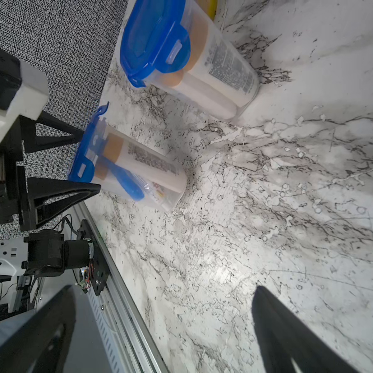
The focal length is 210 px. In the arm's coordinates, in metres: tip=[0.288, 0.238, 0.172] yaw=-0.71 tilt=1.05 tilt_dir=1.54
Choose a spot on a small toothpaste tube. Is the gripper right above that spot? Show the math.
Small toothpaste tube: pixel (160, 196)
Spot straight below the gripper: (292, 271)
Offset right in the picture ≈ -0.147 m
Offset up in the picture ≈ 0.086 m
Picture right, in the arm's axes = (cos(yaw), sin(yaw)) = (cos(-0.71), sin(-0.71)) = (0.758, -0.652)
Picture up, in the arm's axes = (-sin(yaw), cos(yaw)) = (0.652, 0.758)
Move = offset right × picture right + offset up × picture up = -0.147 × (0.758, -0.652) + 0.086 × (0.652, 0.758) = (-0.055, 0.161) m
Target = tip + move = (0.288, 0.238) + (-0.055, 0.161) = (0.233, 0.399) m
Length of the move = √((-0.055)² + 0.161²) = 0.170 m
Lined up (within 0.02 m)? 0.170 ≥ 0.02, so no
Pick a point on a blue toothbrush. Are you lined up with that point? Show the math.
Blue toothbrush: pixel (127, 184)
Spot straight below the gripper: (292, 271)
Offset right in the picture ≈ -0.139 m
Offset up in the picture ≈ 0.089 m
Picture right, in the arm's axes = (cos(yaw), sin(yaw)) = (cos(-0.71), sin(-0.71)) = (0.758, -0.652)
Picture up, in the arm's axes = (-sin(yaw), cos(yaw)) = (0.652, 0.758)
Move = offset right × picture right + offset up × picture up = -0.139 × (0.758, -0.652) + 0.089 × (0.652, 0.758) = (-0.047, 0.158) m
Target = tip + move = (0.288, 0.238) + (-0.047, 0.158) = (0.241, 0.396) m
Length of the move = √((-0.047)² + 0.158²) = 0.165 m
Lined up (within 0.02 m)? 0.165 ≥ 0.02, so no
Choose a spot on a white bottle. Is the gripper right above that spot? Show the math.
White bottle: pixel (148, 159)
Spot straight below the gripper: (292, 271)
Offset right in the picture ≈ -0.121 m
Offset up in the picture ≈ 0.119 m
Picture right, in the arm's axes = (cos(yaw), sin(yaw)) = (cos(-0.71), sin(-0.71)) = (0.758, -0.652)
Picture up, in the arm's axes = (-sin(yaw), cos(yaw)) = (0.652, 0.758)
Move = offset right × picture right + offset up × picture up = -0.121 × (0.758, -0.652) + 0.119 × (0.652, 0.758) = (-0.014, 0.169) m
Target = tip + move = (0.288, 0.238) + (-0.014, 0.169) = (0.274, 0.407) m
Length of the move = √((-0.014)² + 0.169²) = 0.170 m
Lined up (within 0.02 m)? 0.170 ≥ 0.02, so no
